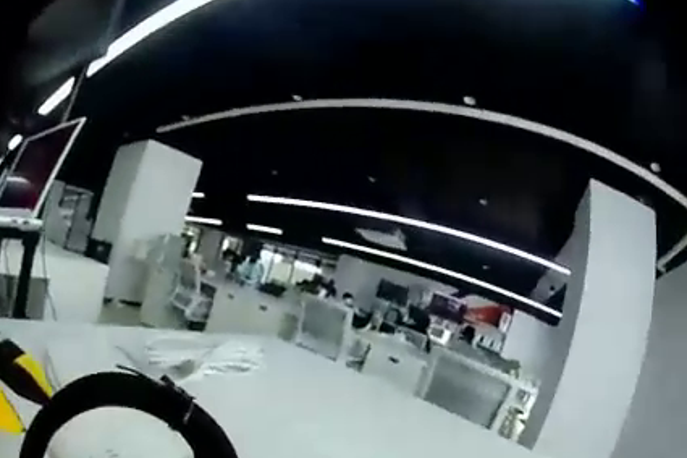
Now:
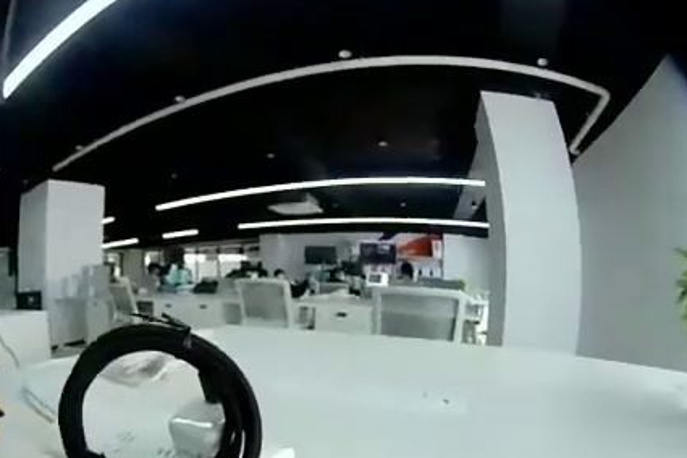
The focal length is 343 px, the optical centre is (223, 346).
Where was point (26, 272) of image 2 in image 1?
[104, 221]
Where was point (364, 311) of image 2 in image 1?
[417, 364]
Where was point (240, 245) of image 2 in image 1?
[318, 257]
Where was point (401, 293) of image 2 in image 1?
[457, 361]
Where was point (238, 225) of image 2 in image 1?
[322, 238]
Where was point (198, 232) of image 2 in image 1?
[281, 232]
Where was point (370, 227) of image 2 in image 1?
[448, 280]
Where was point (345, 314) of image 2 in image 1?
[397, 361]
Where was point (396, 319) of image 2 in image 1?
[445, 385]
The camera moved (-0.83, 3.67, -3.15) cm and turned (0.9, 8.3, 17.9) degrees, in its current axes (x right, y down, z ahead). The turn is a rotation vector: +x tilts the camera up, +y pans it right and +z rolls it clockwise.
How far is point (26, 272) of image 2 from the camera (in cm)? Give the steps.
Match in image 1: (104, 221)
Lens distortion: too large to triangulate
Depth: about 421.7 cm
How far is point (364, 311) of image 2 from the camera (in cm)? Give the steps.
Match in image 1: (417, 364)
Lens distortion: too large to triangulate
Depth: about 217.5 cm
